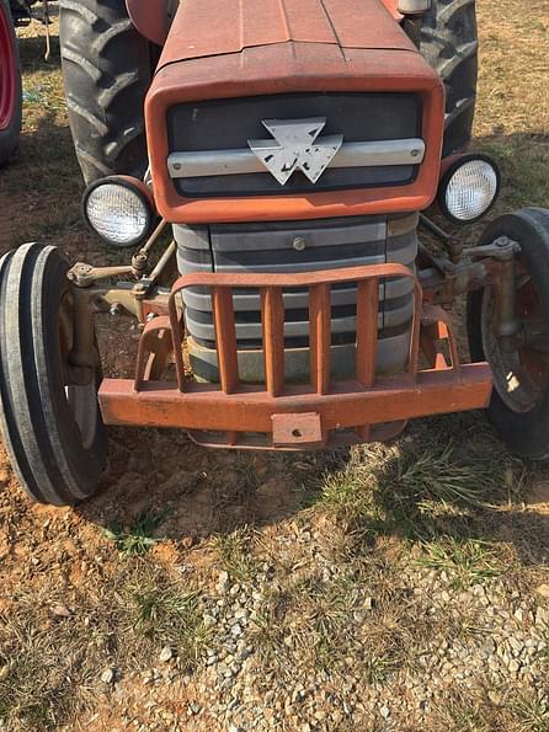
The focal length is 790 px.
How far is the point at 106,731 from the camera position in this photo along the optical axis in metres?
2.10

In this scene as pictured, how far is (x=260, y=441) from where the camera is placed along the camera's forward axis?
7.64ft

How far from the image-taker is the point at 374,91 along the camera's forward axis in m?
1.96

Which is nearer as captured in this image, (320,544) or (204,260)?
(204,260)

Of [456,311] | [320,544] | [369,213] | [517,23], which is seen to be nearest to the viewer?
[369,213]

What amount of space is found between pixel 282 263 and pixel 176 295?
0.38 m

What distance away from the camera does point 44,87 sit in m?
6.58

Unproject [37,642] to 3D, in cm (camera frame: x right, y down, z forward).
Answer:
(-67, 78, 231)

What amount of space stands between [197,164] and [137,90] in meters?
1.61

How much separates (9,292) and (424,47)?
2.26 m

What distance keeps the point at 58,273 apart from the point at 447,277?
1233 millimetres

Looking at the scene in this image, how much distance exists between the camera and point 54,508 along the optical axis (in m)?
2.74

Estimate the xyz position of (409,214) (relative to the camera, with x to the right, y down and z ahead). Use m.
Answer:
(0.38, -0.43, 2.19)

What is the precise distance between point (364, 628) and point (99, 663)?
0.75 meters

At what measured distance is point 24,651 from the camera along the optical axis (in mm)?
2287

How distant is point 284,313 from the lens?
2.20 metres

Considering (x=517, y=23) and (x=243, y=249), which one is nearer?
(x=243, y=249)

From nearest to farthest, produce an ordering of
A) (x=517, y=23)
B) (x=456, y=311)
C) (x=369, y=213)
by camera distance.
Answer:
1. (x=369, y=213)
2. (x=456, y=311)
3. (x=517, y=23)

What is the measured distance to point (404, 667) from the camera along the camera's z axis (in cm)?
222

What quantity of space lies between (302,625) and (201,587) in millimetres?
336

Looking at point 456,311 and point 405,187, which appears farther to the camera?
point 456,311

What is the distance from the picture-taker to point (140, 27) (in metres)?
3.11

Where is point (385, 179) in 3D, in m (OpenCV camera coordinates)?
(0.30, -0.50, 2.07)
